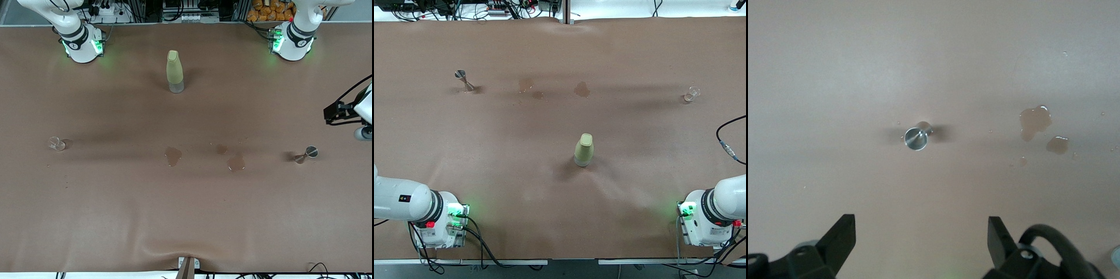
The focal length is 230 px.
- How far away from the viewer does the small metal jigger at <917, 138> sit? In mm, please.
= 470
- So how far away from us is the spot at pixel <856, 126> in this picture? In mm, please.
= 584
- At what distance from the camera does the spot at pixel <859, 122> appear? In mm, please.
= 581
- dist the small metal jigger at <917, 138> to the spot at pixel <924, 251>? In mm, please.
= 380
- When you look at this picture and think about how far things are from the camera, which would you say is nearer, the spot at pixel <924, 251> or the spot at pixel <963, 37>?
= spot at pixel <963, 37>
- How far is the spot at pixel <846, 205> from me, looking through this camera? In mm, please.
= 639
